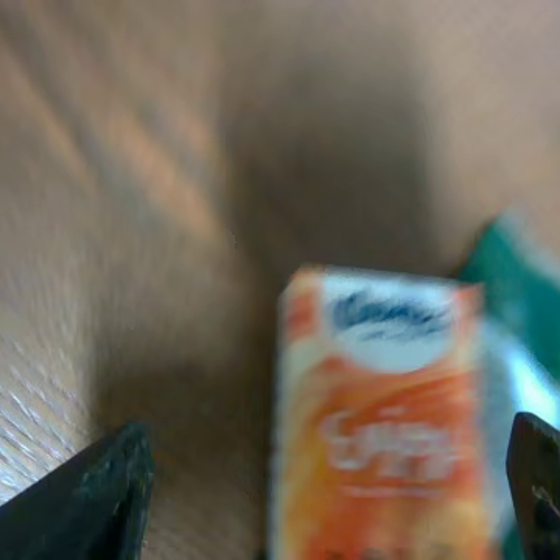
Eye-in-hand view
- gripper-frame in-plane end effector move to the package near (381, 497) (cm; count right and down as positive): [1, 2]
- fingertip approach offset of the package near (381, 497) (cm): 1
